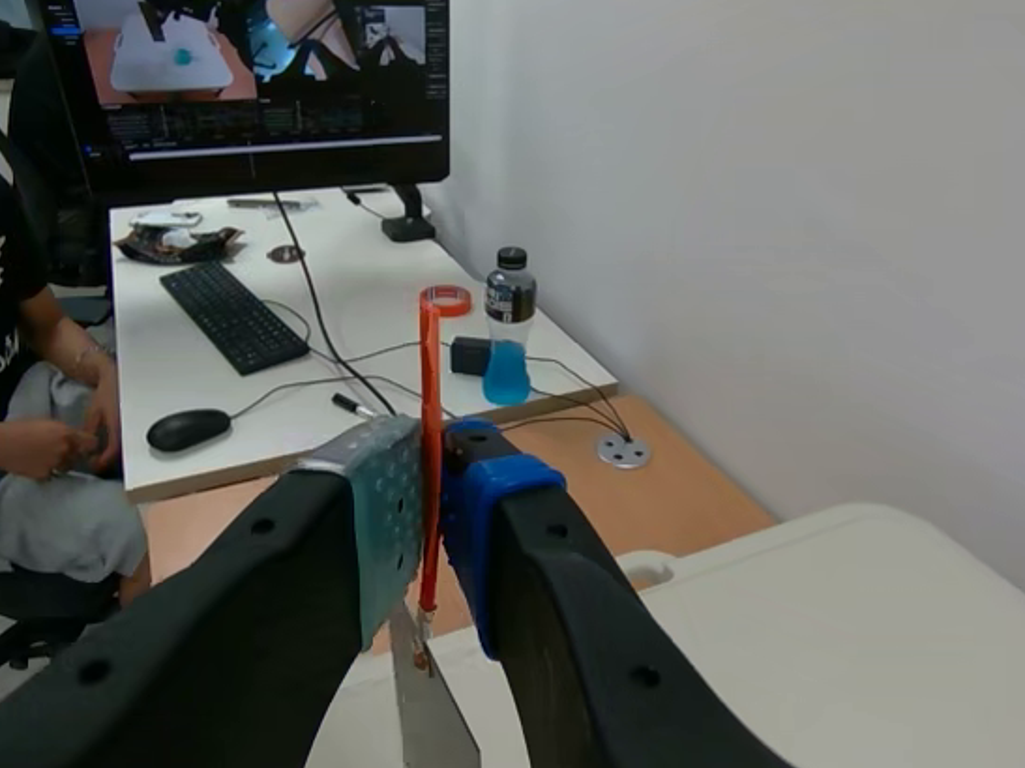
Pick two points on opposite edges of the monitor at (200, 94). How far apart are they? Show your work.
True span ~ 58.4 cm
Edge pixels: (64, 94), (448, 94)
Span in pixels = 448 - 64 = 384 px
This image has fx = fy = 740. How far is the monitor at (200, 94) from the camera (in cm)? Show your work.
Distance = focal length * true span / span in pixels = 740 * 58.4 / 384 = 112.5 cm
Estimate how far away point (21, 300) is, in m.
1.09
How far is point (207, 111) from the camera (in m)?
1.13
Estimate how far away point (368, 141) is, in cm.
124.1
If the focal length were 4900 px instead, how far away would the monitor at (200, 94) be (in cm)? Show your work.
Distance = focal length * true span / span in pixels = 4900 * 58.4 / 384 = 745.2 cm
